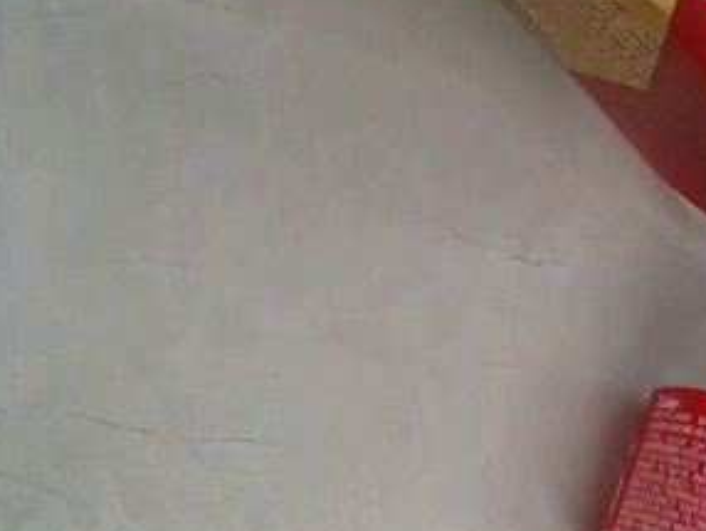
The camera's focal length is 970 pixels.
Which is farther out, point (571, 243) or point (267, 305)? point (571, 243)
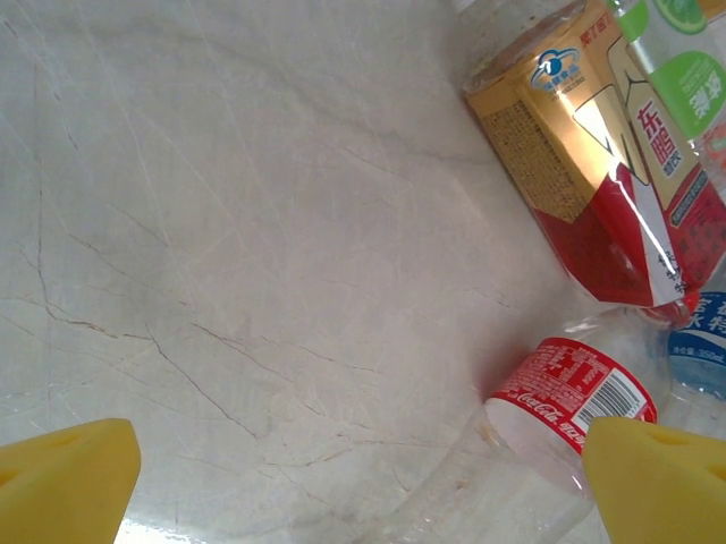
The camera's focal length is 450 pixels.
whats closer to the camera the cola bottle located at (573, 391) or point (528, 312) the cola bottle located at (573, 391)
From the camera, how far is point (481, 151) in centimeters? approx. 22.9 cm
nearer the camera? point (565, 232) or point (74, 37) point (74, 37)
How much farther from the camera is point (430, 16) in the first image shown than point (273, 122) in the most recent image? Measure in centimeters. 4.9 cm
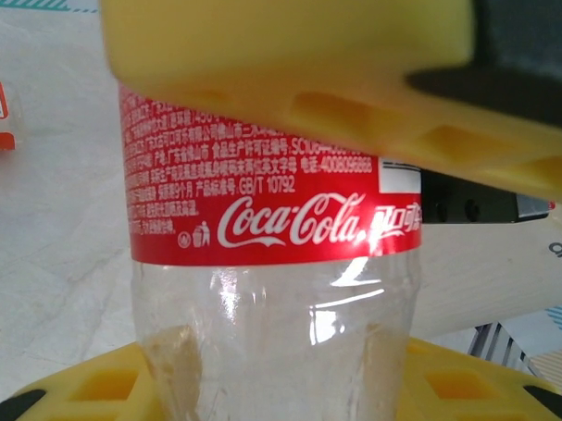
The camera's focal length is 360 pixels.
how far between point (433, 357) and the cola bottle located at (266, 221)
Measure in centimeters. approx. 4.9 cm
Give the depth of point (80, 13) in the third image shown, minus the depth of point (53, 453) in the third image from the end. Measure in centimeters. 29.1 cm
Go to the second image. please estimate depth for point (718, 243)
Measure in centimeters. approx. 20.8 cm
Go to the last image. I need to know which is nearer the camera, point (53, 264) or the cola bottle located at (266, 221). the cola bottle located at (266, 221)
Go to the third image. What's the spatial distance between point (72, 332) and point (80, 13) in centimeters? approx. 42.7 cm
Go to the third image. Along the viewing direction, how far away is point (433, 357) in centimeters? approx. 7.4 cm
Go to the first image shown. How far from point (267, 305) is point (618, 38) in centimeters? approx. 9.6 cm
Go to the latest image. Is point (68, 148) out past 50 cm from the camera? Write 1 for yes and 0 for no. 0
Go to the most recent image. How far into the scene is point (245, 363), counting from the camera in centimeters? approx. 5.6 cm
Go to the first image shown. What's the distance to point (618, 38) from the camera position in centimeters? approx. 20.8 cm
